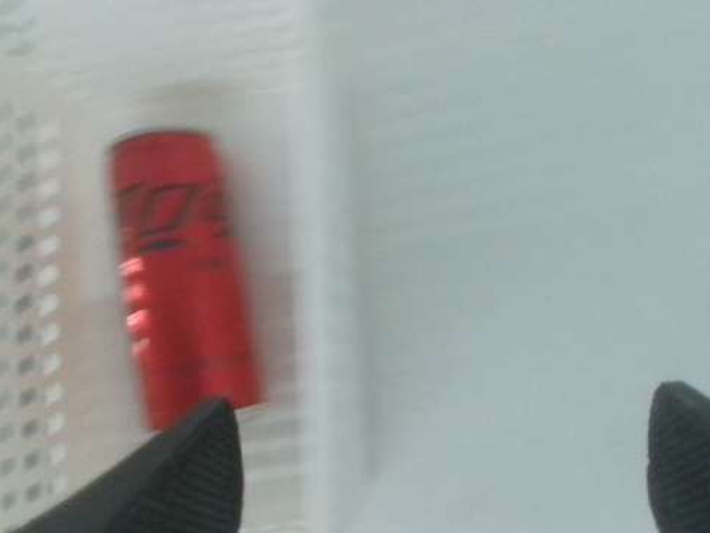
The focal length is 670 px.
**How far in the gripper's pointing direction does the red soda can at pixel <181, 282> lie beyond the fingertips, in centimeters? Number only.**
19

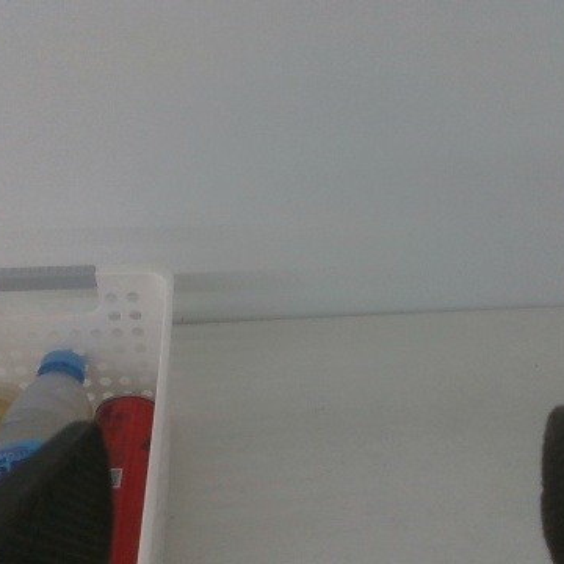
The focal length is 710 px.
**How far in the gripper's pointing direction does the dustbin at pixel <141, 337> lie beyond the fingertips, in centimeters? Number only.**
39

